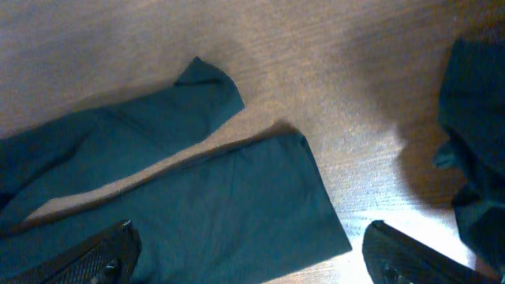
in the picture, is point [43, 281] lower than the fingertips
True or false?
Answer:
true
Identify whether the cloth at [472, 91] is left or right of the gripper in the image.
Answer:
right
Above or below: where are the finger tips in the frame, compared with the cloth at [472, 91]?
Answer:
below
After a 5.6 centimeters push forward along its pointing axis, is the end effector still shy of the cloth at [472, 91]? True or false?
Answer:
true
